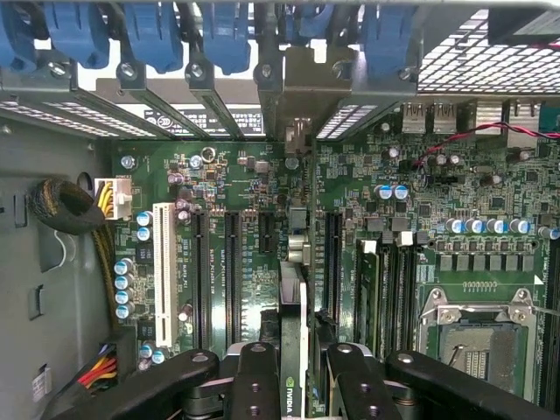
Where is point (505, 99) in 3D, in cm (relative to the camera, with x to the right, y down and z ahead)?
(11.7, -5.9, 17.6)

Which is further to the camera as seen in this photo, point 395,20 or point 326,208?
point 326,208

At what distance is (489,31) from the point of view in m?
0.08

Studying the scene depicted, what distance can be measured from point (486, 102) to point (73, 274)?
0.24 m

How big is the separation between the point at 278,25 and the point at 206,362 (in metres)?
0.10

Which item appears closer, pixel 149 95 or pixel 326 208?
pixel 149 95

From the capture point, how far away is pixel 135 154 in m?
0.21

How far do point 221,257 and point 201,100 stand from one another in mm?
119

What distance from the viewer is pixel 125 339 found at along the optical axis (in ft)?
0.67

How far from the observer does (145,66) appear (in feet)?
0.33

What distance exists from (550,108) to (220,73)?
203 mm

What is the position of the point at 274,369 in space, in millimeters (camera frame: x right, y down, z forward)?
(-1, 42, 94)

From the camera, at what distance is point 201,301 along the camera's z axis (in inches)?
8.46

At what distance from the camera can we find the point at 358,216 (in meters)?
0.21

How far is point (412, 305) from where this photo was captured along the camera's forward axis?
217mm

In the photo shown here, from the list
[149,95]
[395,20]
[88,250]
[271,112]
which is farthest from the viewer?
[88,250]

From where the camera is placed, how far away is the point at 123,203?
0.19m

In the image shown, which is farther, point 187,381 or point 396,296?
point 396,296

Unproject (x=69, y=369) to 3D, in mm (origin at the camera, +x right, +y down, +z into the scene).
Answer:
(-110, 82, 179)

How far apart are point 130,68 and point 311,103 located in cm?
5.7

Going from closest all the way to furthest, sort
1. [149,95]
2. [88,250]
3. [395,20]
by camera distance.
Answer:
[395,20] → [149,95] → [88,250]

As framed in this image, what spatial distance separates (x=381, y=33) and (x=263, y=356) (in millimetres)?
94

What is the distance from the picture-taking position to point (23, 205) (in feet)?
0.48
